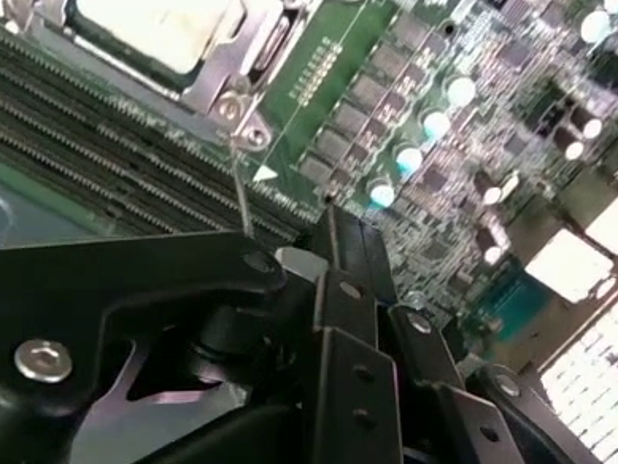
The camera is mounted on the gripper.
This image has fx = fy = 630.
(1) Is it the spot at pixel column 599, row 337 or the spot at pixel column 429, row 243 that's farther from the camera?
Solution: The spot at pixel column 429, row 243
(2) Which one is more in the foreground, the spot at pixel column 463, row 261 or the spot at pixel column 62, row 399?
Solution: The spot at pixel column 62, row 399
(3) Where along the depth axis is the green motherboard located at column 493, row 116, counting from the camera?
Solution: 20.7 cm
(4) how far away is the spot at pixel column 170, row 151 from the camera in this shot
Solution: 21.3 cm
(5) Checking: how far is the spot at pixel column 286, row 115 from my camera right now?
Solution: 20.8 cm
